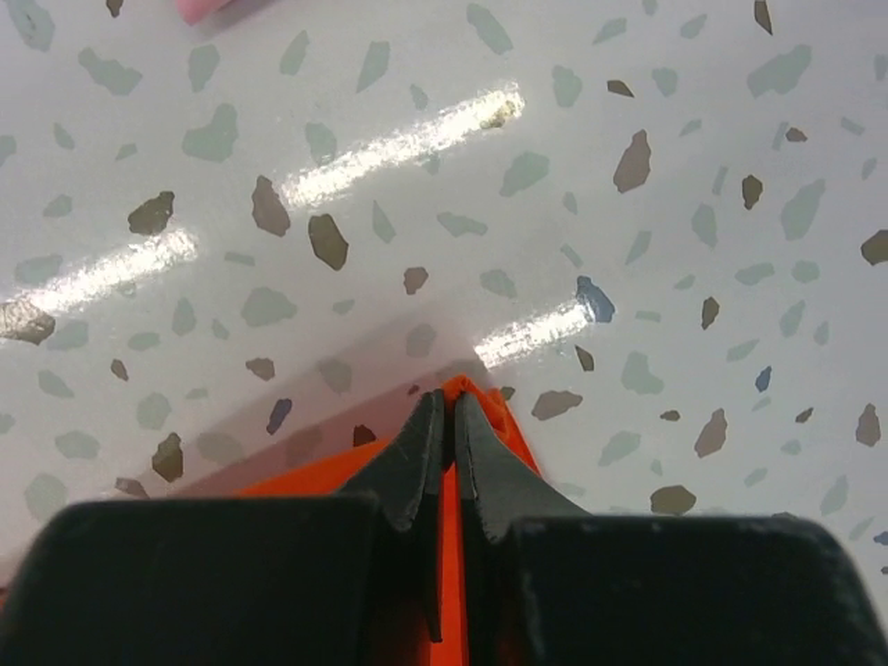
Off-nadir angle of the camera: 14 deg
